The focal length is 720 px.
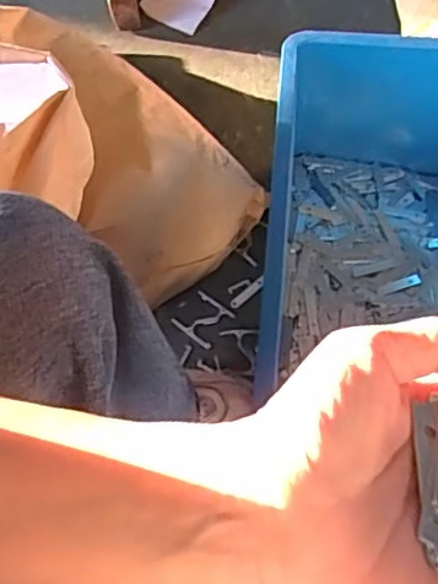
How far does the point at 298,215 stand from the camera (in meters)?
0.814

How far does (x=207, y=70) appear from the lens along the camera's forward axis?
97.3cm

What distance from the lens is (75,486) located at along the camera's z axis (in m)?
0.207

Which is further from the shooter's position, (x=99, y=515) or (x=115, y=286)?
(x=115, y=286)

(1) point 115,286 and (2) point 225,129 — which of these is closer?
(1) point 115,286

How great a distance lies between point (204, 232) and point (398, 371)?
556 mm

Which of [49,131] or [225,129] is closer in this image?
[49,131]

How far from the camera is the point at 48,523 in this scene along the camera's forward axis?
20.6 cm

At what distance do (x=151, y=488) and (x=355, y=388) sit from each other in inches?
2.54

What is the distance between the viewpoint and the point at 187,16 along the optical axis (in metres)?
1.010

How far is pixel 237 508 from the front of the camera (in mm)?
199

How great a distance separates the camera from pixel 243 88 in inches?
37.77

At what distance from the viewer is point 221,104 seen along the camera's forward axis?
94.6 cm

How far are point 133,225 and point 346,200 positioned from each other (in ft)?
0.822

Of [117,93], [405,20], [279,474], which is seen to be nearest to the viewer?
[279,474]

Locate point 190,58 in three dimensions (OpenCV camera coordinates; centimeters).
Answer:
(-3.9, -33.2, 98.6)

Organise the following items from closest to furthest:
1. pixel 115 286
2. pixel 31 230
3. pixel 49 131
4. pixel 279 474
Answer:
pixel 279 474, pixel 31 230, pixel 115 286, pixel 49 131

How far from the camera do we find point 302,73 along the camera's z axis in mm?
742

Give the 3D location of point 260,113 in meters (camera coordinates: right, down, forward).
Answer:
(0.055, -0.233, 0.920)

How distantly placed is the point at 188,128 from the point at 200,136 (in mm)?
17

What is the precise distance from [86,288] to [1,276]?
0.136ft

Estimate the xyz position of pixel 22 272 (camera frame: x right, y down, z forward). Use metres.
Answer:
(-0.077, -0.008, 0.280)

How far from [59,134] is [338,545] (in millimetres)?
357
